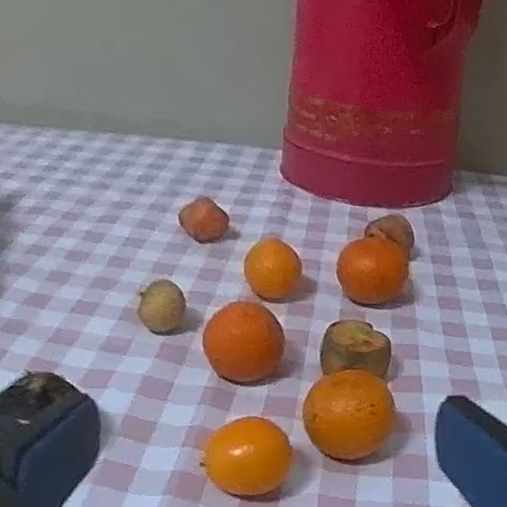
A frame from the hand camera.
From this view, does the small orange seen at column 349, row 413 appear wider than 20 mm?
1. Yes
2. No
1. Yes

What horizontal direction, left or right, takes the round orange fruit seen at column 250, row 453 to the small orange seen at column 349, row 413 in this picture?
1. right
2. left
1. right

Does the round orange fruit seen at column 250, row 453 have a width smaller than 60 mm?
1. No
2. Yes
2. Yes

